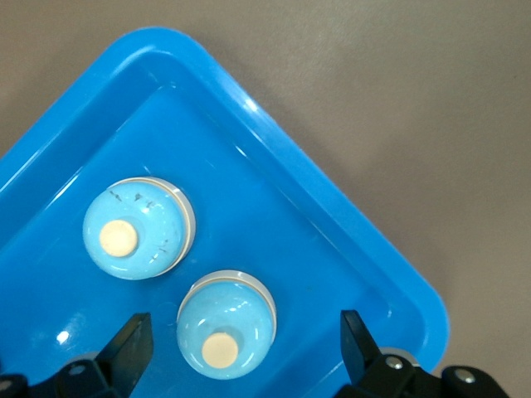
the tray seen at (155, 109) left or right of hand:
left
remaining fingertip advance to the tray:
6 centimeters
